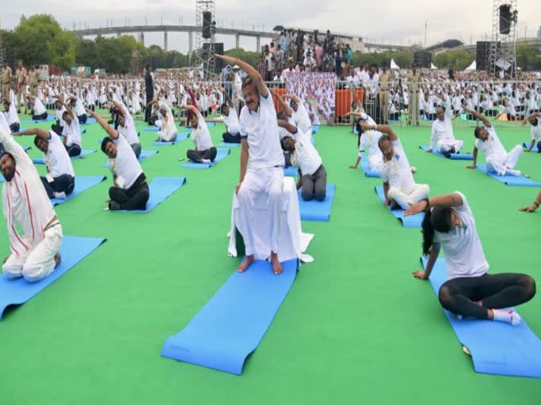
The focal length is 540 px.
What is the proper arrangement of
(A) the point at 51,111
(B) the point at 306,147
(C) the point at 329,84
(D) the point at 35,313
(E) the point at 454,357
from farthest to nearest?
(A) the point at 51,111 > (C) the point at 329,84 > (B) the point at 306,147 > (D) the point at 35,313 > (E) the point at 454,357

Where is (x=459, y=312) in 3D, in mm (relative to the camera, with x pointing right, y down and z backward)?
(1481, 864, -4278)

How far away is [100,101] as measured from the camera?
25.4 meters

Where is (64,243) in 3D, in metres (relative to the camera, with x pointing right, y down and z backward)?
(-2.43, 0.48, -6.38)

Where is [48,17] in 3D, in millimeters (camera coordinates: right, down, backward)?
(-26744, -22305, -65021)

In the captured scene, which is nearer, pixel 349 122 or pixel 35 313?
pixel 35 313

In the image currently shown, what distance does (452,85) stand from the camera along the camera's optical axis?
19324mm

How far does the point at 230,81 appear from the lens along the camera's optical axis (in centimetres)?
1948

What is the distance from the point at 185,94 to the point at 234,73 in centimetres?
207

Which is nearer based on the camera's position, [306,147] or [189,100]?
[306,147]

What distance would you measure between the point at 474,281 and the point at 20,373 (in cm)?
345

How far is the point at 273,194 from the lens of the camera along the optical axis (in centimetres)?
544

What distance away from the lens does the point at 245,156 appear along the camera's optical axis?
5.69 m

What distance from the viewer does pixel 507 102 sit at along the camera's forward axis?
19.4 m

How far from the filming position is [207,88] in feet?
71.5

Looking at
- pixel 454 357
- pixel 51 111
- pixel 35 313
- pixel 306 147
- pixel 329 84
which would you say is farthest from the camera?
pixel 51 111

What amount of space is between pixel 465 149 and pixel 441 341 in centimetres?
1078

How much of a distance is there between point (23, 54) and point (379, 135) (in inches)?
2072

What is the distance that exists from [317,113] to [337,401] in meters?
16.1

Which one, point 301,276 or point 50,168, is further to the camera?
point 50,168

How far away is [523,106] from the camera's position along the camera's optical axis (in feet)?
64.8

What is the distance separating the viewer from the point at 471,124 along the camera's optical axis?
753 inches

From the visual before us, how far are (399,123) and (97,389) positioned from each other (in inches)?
677
